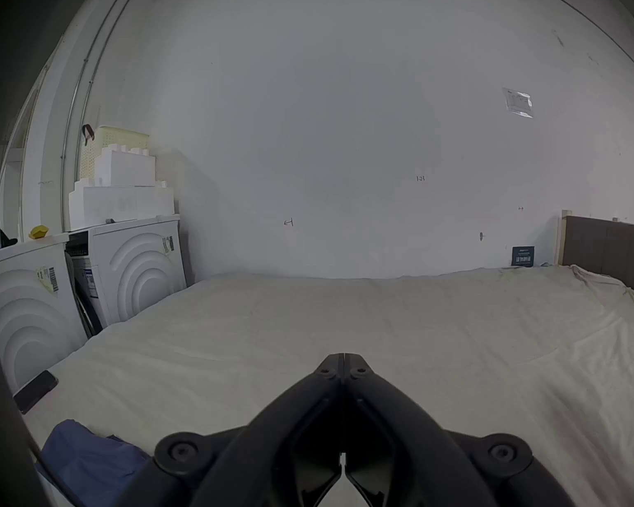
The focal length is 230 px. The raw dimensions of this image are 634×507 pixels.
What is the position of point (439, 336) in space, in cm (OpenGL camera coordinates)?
(29.7, -20.7, -50.0)

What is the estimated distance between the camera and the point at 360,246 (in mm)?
1110

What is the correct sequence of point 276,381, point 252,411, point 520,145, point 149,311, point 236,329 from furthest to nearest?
point 520,145
point 149,311
point 236,329
point 276,381
point 252,411

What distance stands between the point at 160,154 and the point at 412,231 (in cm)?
155.7

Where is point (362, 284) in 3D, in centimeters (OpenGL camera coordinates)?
(18.8, -12.8, -95.5)

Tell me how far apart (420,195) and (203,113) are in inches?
50.57

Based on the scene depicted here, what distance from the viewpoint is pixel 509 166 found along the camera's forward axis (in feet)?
2.945

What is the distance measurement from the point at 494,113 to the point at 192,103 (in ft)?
5.654

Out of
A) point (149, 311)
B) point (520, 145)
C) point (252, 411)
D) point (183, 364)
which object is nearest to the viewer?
point (252, 411)

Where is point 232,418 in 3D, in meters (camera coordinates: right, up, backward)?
(-0.146, -0.269, -0.310)

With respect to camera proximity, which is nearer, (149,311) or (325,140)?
(149,311)

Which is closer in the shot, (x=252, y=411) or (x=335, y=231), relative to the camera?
(x=252, y=411)

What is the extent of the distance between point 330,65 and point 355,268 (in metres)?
1.070

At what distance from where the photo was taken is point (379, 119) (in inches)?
38.51

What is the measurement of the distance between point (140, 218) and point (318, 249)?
34.82 inches

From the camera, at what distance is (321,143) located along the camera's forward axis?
1.047 metres

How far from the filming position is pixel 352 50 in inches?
36.12

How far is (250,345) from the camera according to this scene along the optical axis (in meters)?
0.525

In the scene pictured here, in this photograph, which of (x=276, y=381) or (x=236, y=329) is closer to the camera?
(x=276, y=381)

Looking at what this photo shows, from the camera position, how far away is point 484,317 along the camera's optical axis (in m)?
0.539

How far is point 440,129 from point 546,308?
0.926 meters

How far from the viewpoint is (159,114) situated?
45.37 inches

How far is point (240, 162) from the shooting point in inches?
44.42
